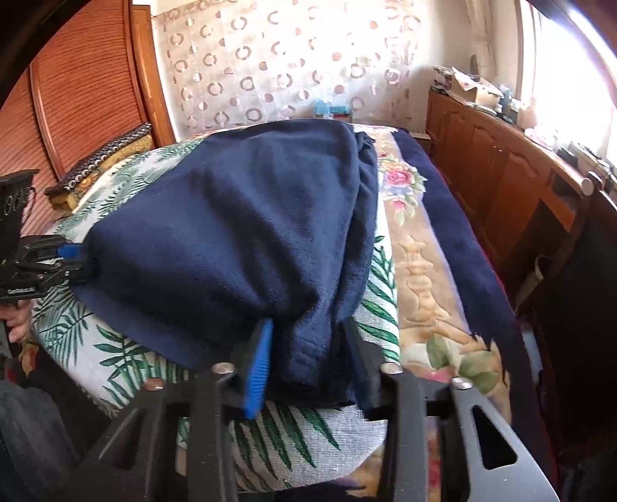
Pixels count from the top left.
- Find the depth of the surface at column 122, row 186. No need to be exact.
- approx. 33 centimeters
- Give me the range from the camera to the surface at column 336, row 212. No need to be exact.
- approx. 16 centimeters
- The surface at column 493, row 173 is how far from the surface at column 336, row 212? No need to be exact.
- approx. 129 centimeters
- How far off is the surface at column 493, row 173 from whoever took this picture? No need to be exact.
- approx. 90 centimeters
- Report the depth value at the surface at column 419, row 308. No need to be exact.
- approx. 40 centimeters
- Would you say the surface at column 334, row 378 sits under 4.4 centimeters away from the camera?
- no
